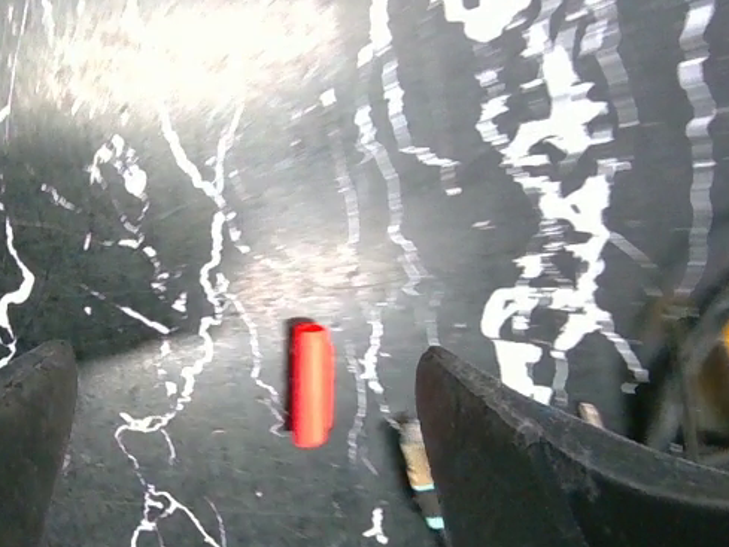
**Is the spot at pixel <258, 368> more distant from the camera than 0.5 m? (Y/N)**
N

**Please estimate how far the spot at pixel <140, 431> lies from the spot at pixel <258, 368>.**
Just about 4.5 cm.

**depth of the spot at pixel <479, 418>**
Around 11.3 cm.

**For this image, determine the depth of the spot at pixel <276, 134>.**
I'd estimate 21.0 cm.

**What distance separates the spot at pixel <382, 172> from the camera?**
I'd say 22.9 cm.

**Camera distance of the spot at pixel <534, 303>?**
Looks like 26.9 cm.

